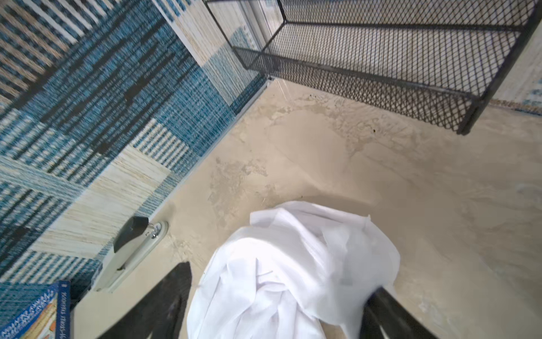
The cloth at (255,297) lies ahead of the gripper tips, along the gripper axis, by six centimetres.
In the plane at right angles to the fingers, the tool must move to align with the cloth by one centimetre to the left and twelve centimetres down.
